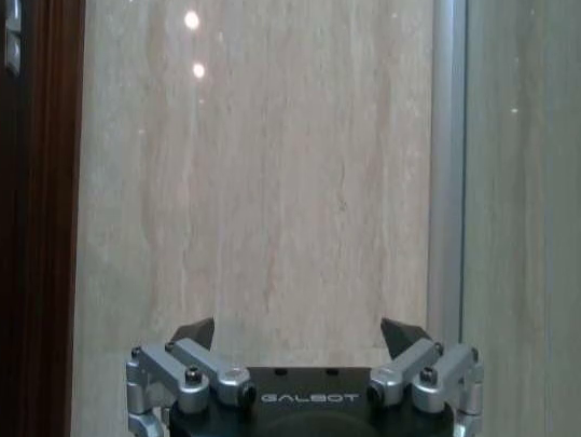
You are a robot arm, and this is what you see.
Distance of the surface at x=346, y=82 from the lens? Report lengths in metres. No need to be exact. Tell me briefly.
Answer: Around 0.51 metres.
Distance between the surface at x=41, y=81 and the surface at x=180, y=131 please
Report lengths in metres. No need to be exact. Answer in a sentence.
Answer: I get 0.17 metres.
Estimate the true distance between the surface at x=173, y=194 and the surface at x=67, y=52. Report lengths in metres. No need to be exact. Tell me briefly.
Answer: Somewhere around 0.18 metres.
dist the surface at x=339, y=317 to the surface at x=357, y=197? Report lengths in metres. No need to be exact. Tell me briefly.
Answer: About 0.13 metres.
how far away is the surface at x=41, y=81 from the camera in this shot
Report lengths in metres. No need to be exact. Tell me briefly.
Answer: 0.40 metres, roughly.
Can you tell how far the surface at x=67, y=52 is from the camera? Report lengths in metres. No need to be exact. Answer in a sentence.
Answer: The surface at x=67, y=52 sits about 0.41 metres away.
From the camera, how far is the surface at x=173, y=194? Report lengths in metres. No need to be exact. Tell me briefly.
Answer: 0.45 metres, roughly.
